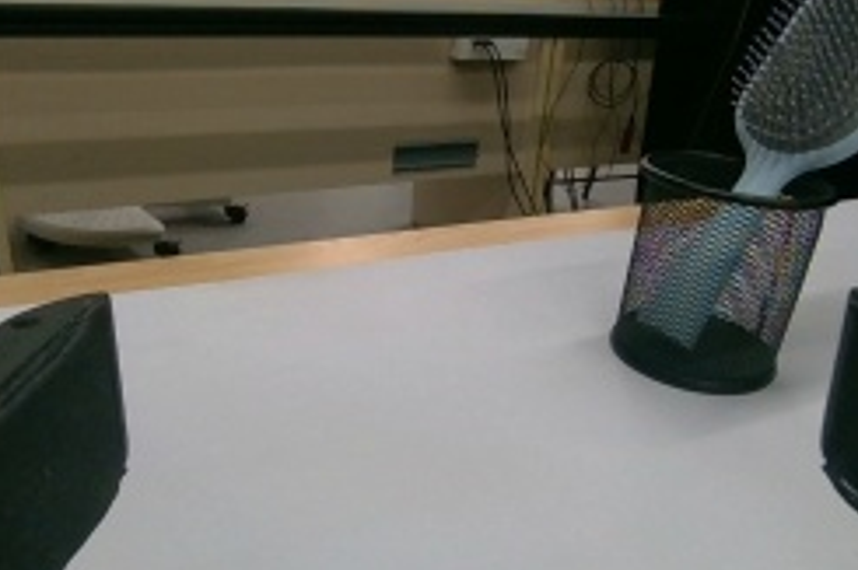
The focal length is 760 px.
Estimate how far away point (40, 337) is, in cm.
7.8
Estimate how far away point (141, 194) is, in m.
1.454
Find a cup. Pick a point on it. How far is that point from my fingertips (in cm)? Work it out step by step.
Where the fingertips would meet: pixel (454, 326), depth ~ 11.4 cm
Cup: pixel (719, 250), depth ~ 34.5 cm
Forward = object depth - fingertip depth = 34.5 - 11.4 = 23.1 cm
Right of the fingertips ~ 14.0 cm
Down from the fingertips ~ -1.9 cm
Distance = sqrt(forward**2 + right**2 + down**2) = sqrt(23.1**2 + 14.0**2 + (-1.9)**2) = 27.1 cm
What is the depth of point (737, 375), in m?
0.366
